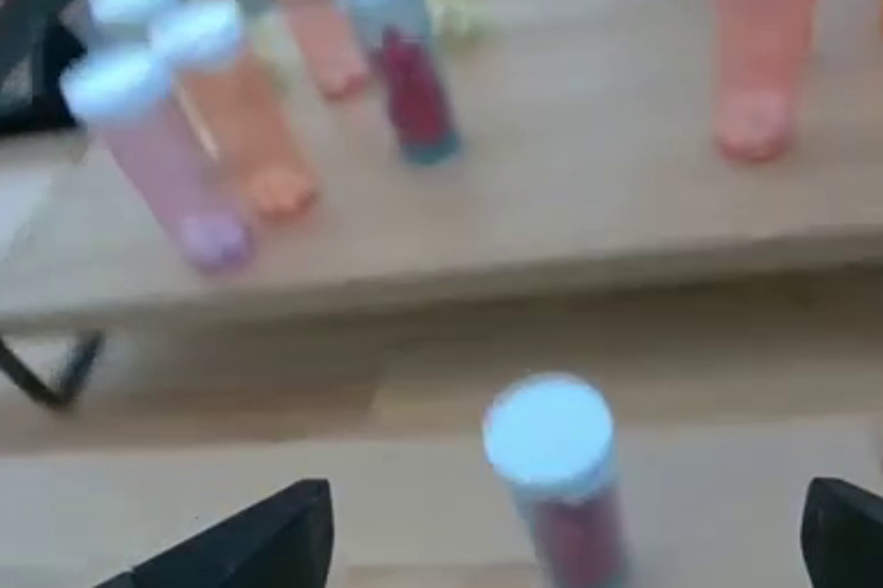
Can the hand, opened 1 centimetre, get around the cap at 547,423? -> no
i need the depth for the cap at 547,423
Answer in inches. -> 6 inches
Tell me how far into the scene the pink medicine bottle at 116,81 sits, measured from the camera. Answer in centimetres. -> 20 centimetres
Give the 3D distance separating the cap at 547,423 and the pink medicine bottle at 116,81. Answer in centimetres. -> 15 centimetres
